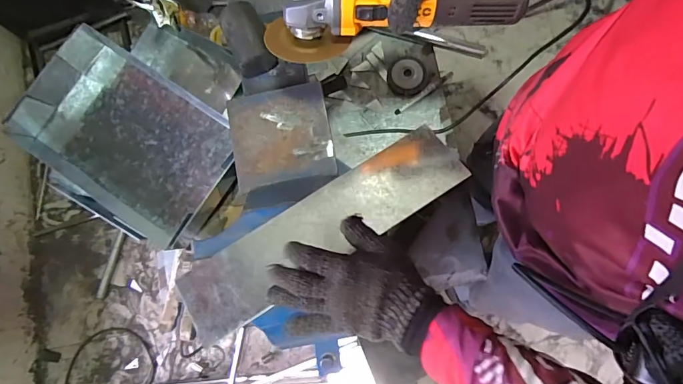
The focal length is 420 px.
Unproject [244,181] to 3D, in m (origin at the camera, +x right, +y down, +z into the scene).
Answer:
(-0.143, -0.016, 0.624)

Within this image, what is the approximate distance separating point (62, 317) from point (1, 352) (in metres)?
0.174

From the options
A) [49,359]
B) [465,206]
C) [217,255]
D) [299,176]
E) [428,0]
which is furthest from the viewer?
[49,359]

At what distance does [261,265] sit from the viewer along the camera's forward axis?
530 millimetres

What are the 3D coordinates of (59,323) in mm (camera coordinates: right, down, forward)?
(-877, 410, 1316)

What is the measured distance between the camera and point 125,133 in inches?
30.45

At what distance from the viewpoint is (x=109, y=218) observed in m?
0.742

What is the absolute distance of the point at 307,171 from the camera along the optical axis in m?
0.629

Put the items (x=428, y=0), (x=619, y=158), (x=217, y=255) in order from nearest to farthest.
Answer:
(x=619, y=158)
(x=428, y=0)
(x=217, y=255)

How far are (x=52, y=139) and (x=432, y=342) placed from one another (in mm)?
778

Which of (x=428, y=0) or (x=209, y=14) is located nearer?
(x=428, y=0)

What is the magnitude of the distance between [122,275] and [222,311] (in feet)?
3.330

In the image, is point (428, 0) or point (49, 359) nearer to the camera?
point (428, 0)

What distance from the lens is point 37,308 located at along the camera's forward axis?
1308 mm

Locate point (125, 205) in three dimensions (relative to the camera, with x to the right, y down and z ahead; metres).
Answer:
(-0.381, 0.024, 0.746)

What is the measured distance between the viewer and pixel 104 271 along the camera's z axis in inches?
52.93

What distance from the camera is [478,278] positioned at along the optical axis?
764 mm

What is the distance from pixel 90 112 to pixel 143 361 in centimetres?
84.4

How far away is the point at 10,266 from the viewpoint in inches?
48.84

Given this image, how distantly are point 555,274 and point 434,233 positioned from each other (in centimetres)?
36.8

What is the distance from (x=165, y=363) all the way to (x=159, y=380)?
0.161 feet

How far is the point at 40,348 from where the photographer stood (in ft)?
4.227

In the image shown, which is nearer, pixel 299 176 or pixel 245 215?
pixel 245 215
